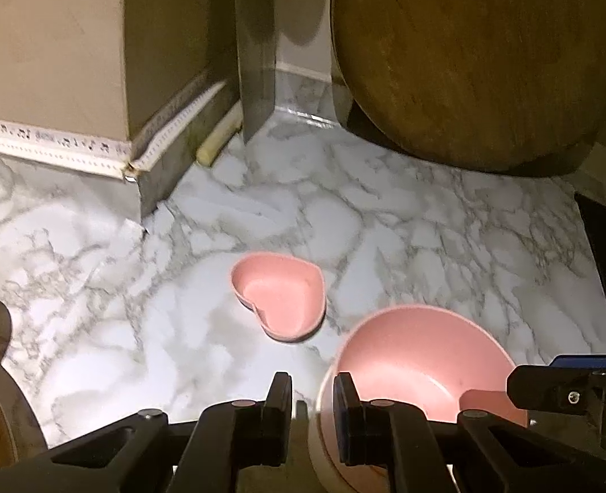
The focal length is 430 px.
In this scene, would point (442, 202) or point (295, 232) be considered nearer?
point (295, 232)

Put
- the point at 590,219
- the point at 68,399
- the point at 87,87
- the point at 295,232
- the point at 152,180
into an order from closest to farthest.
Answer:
1. the point at 68,399
2. the point at 87,87
3. the point at 152,180
4. the point at 295,232
5. the point at 590,219

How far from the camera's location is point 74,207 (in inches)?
13.92

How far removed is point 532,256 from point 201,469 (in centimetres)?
45.6

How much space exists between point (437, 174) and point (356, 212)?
0.469ft

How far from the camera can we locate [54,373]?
0.833 ft

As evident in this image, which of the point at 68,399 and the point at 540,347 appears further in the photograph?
the point at 540,347

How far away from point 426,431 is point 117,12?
289mm

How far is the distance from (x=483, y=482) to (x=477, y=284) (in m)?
0.341

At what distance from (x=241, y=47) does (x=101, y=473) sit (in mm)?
399

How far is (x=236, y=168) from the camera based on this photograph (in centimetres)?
43.0

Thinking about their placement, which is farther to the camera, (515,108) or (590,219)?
(590,219)

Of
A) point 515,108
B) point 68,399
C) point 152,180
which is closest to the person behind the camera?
point 68,399

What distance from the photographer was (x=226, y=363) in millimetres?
288

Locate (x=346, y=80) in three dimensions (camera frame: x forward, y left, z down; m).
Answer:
(0.420, -0.044, -0.173)

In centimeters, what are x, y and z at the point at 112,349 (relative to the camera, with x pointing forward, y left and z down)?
(27.7, 13.6, 7.1)

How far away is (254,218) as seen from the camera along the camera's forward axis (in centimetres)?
38.7

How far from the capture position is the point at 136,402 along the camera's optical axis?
0.837 ft

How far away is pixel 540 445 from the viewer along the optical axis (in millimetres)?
72

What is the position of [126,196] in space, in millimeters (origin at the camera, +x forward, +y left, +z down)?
(334, 147, -43)

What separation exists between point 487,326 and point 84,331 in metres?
0.334

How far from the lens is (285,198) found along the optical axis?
41.2 centimetres

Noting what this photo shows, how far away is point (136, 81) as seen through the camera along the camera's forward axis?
290 mm
